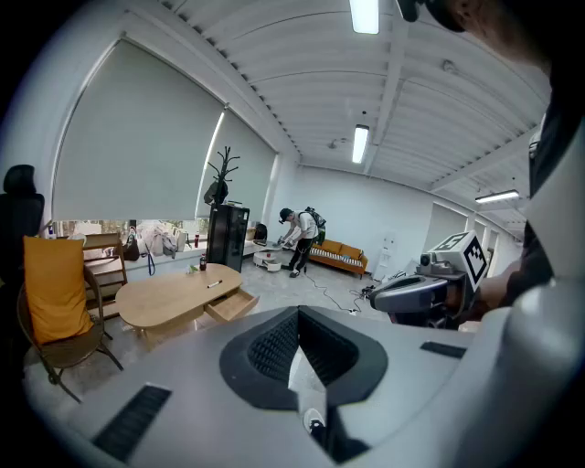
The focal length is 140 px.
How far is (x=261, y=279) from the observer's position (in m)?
2.16

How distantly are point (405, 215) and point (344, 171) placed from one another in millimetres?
2087

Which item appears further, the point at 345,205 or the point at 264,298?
the point at 345,205

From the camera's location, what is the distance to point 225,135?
1.73 m

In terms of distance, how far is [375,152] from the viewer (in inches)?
88.34

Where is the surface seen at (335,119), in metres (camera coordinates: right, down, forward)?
(0.714, -2.000, 1.900)

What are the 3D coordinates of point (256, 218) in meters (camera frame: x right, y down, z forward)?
(-0.881, -0.385, 3.125)

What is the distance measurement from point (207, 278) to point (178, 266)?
873 mm

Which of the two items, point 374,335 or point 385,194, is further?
point 385,194

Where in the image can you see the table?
(164, 297)

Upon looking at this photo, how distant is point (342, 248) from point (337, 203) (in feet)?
4.10

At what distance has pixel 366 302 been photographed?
2.03m

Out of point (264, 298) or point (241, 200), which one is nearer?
point (264, 298)

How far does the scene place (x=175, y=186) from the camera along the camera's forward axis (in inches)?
52.79

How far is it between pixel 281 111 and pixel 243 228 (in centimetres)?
221.5

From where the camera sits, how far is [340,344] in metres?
0.06

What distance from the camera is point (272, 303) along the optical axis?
164.1 centimetres

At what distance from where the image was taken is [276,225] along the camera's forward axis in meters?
3.66
